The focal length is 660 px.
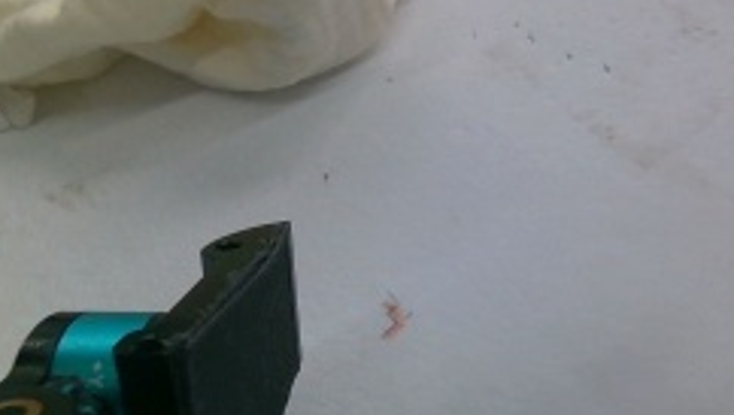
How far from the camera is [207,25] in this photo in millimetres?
212

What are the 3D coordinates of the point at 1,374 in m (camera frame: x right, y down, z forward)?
(-0.088, 0.041, 0.171)

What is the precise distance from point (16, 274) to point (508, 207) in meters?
0.136

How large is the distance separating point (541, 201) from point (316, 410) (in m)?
0.086

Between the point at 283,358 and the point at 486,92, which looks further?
the point at 486,92

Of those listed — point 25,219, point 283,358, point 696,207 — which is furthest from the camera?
point 25,219

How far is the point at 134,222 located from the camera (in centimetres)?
19.8

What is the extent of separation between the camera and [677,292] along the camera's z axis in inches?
6.45

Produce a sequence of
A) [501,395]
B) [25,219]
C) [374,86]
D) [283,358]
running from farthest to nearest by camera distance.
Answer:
[374,86]
[25,219]
[501,395]
[283,358]

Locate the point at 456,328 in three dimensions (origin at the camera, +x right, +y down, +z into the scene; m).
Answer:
(0.023, 0.031, 0.164)

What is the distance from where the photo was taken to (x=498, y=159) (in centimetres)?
20.1

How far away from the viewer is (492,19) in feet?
0.810

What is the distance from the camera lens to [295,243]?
188mm

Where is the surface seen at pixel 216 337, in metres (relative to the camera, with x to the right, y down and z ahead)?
(-0.017, 0.015, 0.077)

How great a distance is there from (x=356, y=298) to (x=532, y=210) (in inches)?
2.24

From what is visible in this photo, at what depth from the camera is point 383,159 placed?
20.5 cm

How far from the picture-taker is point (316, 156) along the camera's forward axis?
20.9 centimetres

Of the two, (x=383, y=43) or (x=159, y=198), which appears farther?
(x=383, y=43)

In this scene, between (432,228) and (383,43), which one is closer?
(432,228)

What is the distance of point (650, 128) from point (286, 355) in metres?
0.154

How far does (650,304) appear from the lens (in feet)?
0.533

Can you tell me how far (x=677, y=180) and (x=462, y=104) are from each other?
0.073 m

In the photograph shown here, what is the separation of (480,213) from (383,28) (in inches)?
3.13
